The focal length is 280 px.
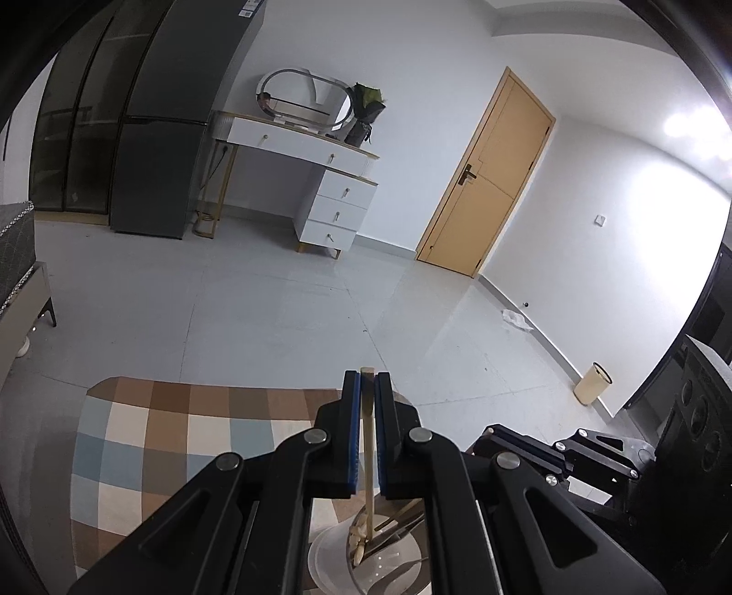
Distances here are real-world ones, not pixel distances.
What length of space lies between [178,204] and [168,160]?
0.249 m

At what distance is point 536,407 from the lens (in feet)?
4.379

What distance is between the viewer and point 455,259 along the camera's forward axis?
2748mm

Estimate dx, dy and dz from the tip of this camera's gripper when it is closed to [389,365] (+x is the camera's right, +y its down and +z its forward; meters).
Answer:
(0.103, 0.189, 1.031)

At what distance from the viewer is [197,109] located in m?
0.863

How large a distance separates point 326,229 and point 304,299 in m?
0.521

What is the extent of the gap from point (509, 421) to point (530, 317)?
5.236ft

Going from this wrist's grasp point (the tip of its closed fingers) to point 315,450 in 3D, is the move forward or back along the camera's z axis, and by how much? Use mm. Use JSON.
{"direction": "back", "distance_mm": 58}

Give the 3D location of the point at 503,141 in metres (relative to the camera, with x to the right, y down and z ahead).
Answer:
(1.272, -1.560, 2.007)

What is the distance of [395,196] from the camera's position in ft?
6.866

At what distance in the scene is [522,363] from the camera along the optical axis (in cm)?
171.1

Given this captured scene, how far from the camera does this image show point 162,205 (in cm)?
108.9

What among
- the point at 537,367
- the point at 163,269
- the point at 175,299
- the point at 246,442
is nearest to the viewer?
the point at 246,442

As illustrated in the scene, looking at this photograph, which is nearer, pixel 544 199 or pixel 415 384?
pixel 415 384

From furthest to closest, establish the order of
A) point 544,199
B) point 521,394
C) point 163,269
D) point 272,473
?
point 544,199, point 521,394, point 163,269, point 272,473

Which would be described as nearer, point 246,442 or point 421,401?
point 246,442

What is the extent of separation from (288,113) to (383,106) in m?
0.595

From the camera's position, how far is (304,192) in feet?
5.670

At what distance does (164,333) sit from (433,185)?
2.144 metres

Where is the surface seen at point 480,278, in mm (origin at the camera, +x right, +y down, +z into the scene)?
(1282, -380, 2947)

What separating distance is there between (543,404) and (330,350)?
1.310 metres

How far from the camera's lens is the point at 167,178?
1013 mm

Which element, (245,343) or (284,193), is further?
(284,193)

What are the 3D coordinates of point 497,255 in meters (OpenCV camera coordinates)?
(1.440, -0.612, 2.777)

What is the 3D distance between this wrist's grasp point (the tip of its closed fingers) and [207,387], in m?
0.342

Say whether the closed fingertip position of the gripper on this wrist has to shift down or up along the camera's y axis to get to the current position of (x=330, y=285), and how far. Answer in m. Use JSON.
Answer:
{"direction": "up", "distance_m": 0.177}

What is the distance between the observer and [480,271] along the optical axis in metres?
2.964
